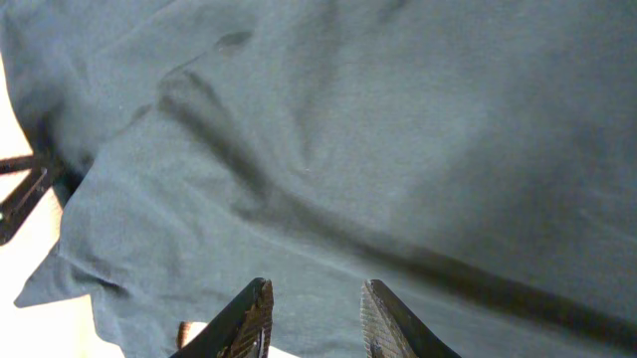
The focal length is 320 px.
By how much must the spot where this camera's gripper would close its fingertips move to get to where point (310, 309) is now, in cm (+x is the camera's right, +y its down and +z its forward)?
(-0.4, 5.9, 13.5)

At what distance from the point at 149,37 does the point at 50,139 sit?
0.663 feet

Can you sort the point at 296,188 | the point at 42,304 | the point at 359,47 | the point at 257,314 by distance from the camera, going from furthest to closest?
the point at 42,304 > the point at 296,188 > the point at 359,47 > the point at 257,314

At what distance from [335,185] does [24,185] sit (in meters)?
0.290

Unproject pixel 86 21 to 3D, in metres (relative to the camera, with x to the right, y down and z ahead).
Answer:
(-0.214, -0.146, 0.298)

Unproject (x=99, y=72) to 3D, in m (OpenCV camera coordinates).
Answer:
(-0.204, -0.099, 0.301)

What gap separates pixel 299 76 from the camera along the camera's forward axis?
0.669ft

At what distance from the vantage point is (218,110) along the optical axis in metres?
0.241

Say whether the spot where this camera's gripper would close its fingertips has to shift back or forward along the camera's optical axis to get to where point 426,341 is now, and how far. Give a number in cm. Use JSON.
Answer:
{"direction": "back", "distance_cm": 3.7}

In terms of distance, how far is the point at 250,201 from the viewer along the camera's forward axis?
238 millimetres

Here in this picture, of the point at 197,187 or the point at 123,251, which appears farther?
the point at 123,251

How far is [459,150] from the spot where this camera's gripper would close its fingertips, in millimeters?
114

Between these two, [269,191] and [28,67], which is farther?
[28,67]

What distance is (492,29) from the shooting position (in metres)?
0.151

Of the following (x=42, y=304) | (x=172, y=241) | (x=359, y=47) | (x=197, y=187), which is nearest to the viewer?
(x=359, y=47)

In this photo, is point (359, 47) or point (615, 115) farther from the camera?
point (359, 47)

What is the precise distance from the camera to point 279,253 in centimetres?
23.3

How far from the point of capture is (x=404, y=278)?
19.0 centimetres

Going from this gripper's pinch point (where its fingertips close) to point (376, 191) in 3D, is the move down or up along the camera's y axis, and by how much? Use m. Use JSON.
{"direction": "up", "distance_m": 0.027}

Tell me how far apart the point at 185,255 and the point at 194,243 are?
0.019 metres

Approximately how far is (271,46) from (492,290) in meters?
0.194

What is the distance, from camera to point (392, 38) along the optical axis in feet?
0.567

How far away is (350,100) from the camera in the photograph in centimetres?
19.0

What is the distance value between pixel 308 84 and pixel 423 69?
70mm

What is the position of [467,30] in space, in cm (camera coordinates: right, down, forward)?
(7.4, -7.2, 15.6)

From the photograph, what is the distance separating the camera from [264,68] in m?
0.215

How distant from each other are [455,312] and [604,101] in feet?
0.410
